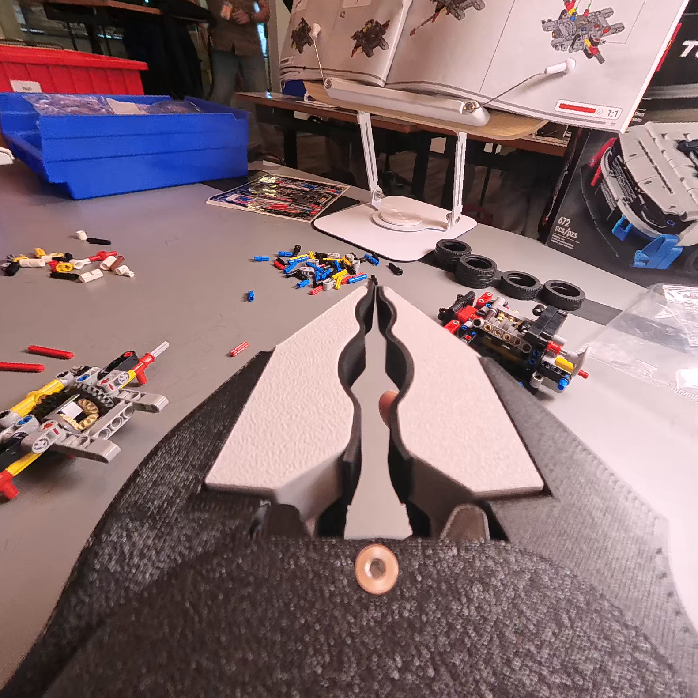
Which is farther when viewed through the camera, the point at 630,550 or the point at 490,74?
the point at 490,74

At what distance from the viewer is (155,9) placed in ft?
8.143

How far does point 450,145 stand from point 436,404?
1.768m

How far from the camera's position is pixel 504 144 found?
1.315 meters

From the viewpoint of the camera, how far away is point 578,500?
0.061 m

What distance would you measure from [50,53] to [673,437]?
1294 mm

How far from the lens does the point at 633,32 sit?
0.259m

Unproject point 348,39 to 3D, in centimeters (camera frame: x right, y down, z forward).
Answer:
(0.2, -36.9, 39.7)

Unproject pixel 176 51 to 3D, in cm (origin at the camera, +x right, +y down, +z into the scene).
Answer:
(-139.7, -246.1, 287.6)

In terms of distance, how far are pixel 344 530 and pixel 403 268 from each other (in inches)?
11.65

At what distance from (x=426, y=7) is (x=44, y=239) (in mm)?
479

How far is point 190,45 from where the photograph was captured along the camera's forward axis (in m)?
2.956

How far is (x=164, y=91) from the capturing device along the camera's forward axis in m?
3.128

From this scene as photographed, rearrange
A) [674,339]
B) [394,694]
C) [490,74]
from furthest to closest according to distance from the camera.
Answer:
[490,74] → [674,339] → [394,694]

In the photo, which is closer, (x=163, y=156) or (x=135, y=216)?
(x=135, y=216)

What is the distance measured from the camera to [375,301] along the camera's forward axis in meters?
0.124

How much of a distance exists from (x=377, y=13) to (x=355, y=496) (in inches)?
19.09

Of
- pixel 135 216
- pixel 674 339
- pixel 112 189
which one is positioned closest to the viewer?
pixel 674 339

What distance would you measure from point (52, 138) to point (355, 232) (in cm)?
38.0

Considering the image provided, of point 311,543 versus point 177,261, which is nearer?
point 311,543

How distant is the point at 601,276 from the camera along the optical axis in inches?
16.59

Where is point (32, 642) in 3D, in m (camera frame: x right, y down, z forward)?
(-0.117, 0.109, 0.155)

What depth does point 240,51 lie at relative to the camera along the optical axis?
2.885 meters
